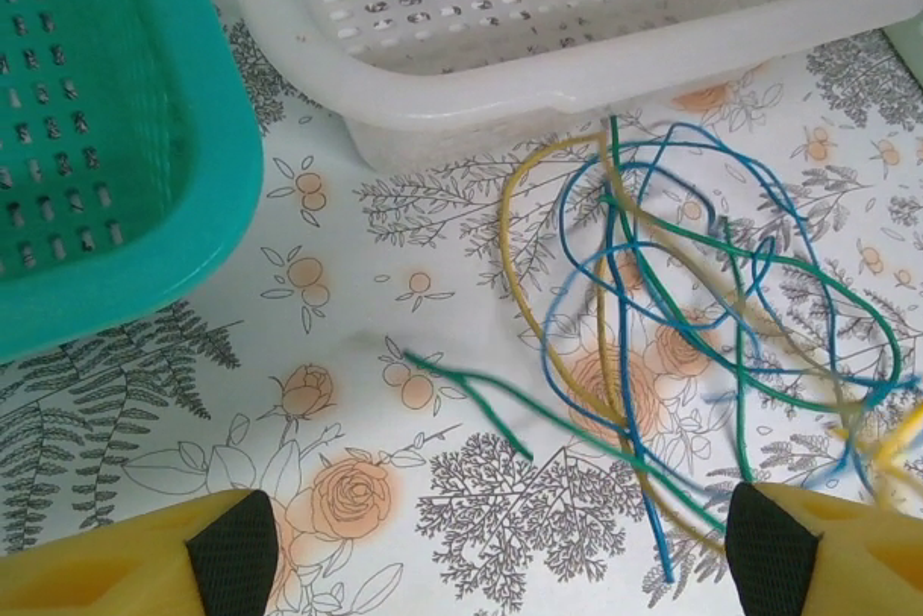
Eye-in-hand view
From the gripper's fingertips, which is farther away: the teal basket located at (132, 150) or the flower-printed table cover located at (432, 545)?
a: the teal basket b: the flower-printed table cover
a
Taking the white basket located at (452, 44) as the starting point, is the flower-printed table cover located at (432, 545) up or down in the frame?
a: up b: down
b
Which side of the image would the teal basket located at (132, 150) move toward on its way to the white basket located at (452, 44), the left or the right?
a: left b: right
b
